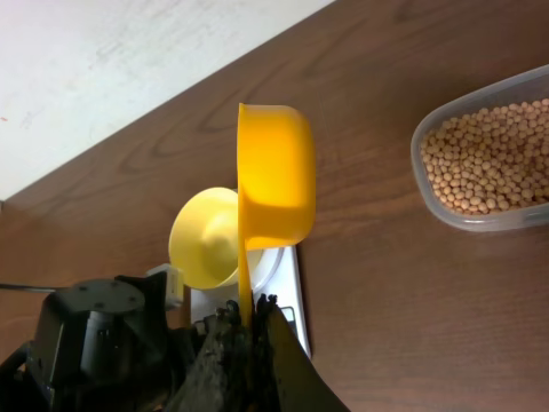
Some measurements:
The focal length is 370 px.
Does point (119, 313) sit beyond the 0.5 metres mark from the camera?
no
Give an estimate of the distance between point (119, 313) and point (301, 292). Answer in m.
0.223
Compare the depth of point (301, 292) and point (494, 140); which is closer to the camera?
point (494, 140)
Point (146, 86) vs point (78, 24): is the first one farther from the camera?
yes
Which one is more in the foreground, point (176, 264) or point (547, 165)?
point (547, 165)
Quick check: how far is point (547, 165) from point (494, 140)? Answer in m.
0.041
